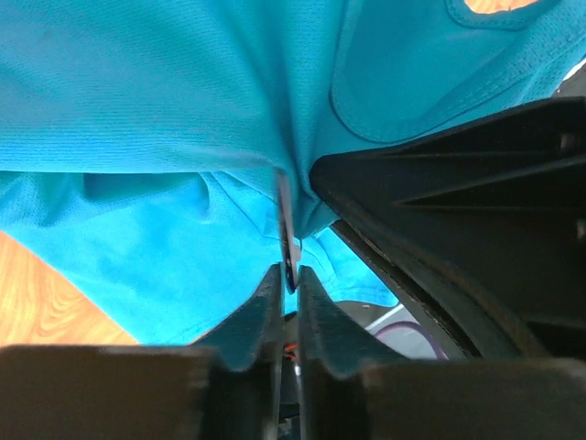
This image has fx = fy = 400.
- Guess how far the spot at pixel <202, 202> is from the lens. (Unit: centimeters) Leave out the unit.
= 24.8
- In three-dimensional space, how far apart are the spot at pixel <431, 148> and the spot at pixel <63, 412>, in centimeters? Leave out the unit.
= 10.9
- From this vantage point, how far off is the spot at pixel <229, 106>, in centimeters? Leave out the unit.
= 12.7
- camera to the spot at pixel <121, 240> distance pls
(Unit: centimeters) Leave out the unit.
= 26.6
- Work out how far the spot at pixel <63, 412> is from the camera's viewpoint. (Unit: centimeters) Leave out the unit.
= 3.1
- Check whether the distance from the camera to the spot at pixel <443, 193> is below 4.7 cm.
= nope
